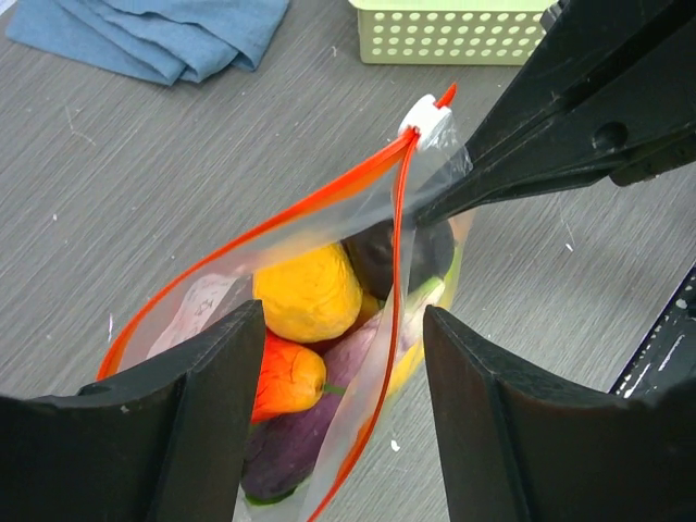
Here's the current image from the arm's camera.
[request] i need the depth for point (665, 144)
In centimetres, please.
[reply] 12.9 centimetres
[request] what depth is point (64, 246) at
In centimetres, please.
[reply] 39.4 centimetres
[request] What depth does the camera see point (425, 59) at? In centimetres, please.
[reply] 41.2 centimetres
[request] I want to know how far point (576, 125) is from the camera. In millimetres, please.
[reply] 125 millimetres
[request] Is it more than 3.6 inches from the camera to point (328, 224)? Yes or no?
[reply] yes
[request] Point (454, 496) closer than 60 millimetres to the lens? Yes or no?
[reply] no
